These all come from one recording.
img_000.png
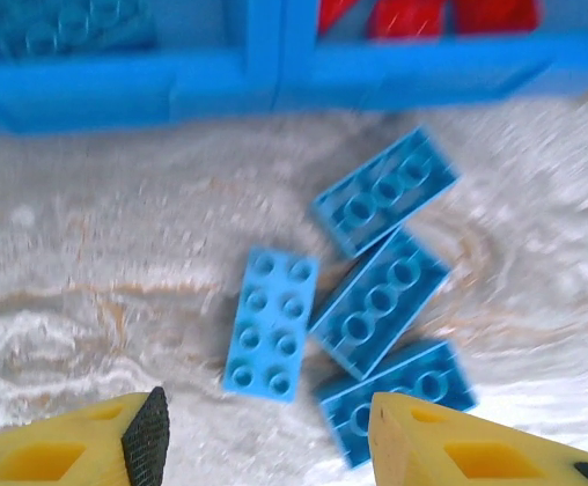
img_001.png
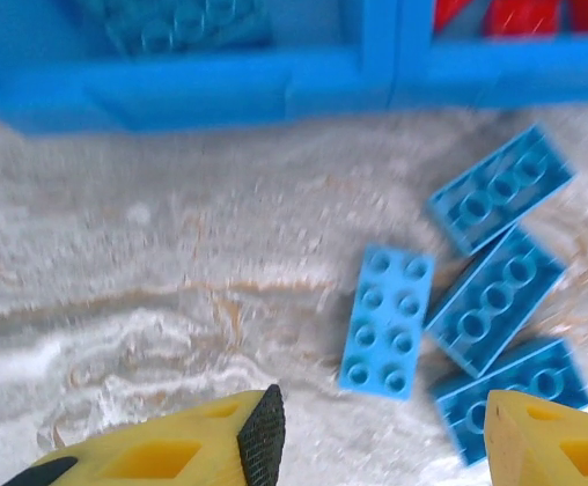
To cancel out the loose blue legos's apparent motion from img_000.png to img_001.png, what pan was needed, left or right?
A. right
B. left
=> A
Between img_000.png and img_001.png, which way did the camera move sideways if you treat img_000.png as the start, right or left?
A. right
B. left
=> B
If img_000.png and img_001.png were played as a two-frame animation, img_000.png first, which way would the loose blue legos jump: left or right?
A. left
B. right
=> B
